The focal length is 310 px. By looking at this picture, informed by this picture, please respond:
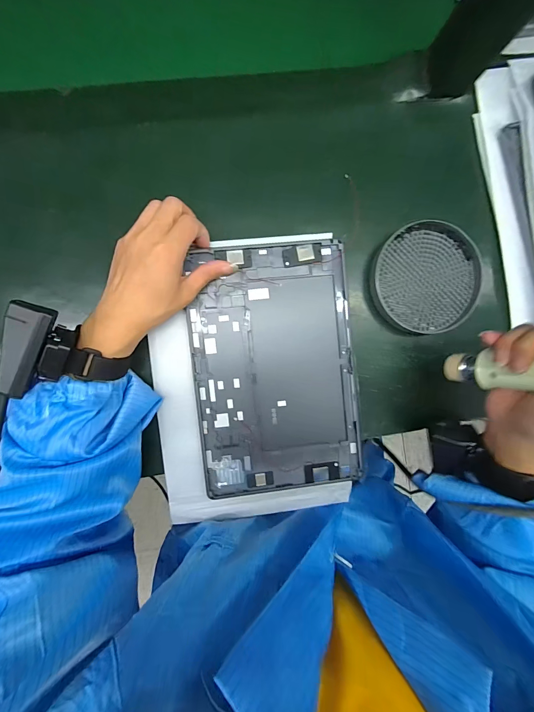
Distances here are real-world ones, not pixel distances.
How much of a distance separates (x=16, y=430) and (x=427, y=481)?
0.376 meters

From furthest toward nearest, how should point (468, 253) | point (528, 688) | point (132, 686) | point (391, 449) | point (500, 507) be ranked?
point (391, 449) → point (468, 253) → point (500, 507) → point (528, 688) → point (132, 686)

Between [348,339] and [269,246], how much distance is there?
0.415ft

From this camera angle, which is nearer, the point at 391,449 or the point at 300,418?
the point at 300,418

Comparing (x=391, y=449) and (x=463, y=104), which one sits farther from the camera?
(x=391, y=449)

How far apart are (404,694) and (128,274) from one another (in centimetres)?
34.1

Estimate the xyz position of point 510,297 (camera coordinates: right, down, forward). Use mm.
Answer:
(268, -65, 343)

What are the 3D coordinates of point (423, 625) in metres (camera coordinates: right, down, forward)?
(0.103, 0.178, 0.206)

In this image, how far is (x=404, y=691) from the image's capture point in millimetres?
180

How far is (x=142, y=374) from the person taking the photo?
0.312 meters

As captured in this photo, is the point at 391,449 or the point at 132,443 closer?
the point at 132,443

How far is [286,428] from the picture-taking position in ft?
1.088

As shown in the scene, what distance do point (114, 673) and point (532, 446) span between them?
316 mm

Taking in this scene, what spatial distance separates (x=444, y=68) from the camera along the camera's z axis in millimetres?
310

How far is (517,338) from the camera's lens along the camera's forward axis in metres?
0.243

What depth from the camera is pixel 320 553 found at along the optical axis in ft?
0.778

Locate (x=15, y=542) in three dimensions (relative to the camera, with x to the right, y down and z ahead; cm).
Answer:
(-18.7, 13.9, 23.1)

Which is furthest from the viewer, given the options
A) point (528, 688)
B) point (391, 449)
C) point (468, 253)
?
point (391, 449)

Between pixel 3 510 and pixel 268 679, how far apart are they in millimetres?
232

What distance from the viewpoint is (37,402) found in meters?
0.254

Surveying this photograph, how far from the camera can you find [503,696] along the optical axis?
7.80 inches

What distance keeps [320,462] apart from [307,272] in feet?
0.667

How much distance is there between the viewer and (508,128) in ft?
1.066
